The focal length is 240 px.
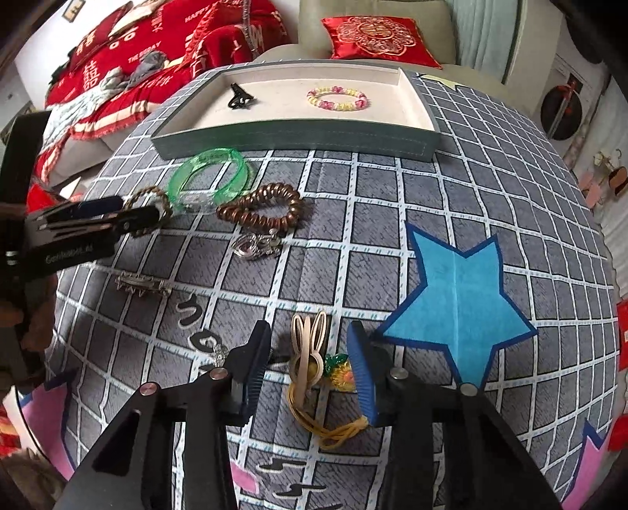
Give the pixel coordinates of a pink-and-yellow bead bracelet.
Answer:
(337, 98)

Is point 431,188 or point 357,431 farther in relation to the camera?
point 431,188

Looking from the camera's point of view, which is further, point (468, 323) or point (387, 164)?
point (387, 164)

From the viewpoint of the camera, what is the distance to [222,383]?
0.070 m

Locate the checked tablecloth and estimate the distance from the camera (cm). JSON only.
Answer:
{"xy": [392, 204], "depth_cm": 16.9}

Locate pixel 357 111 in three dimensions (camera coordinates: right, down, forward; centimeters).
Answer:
(5.7, -17.7, 22.8)

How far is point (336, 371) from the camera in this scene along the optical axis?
4.77 inches

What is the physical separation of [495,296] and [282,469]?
17.6 cm

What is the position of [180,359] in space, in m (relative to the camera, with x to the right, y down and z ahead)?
(-0.080, 0.058, 0.130)

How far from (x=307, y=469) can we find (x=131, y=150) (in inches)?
16.29

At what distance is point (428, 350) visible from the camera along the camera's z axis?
0.403 ft

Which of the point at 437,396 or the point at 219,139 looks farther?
the point at 219,139

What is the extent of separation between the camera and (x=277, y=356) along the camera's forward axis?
0.422 feet

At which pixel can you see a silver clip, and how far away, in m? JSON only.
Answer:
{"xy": [143, 284], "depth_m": 0.152}

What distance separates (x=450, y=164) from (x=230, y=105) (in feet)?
0.867

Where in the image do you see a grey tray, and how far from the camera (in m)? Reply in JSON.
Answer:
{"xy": [294, 137], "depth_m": 0.189}

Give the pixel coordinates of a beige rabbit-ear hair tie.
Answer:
(308, 348)

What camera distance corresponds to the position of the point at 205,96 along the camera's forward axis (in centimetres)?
26.0

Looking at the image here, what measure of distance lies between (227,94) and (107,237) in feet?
1.003

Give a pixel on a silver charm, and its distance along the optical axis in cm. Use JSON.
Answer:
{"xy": [255, 244], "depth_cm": 15.5}

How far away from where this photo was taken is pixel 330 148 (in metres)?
0.197

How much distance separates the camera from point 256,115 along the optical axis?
9.32 inches

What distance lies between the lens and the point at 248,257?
156 mm
